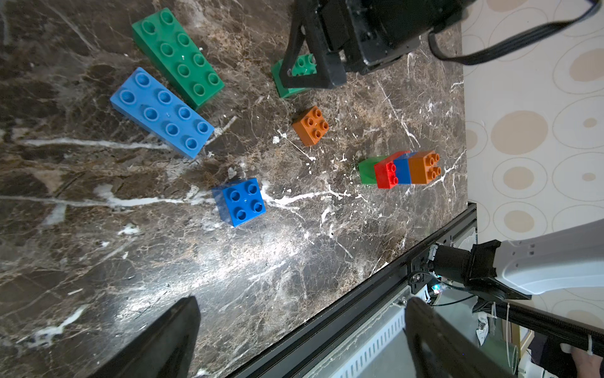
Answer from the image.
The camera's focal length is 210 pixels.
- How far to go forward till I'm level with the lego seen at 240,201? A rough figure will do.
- ~9 cm
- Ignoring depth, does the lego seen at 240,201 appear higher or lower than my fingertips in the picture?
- higher
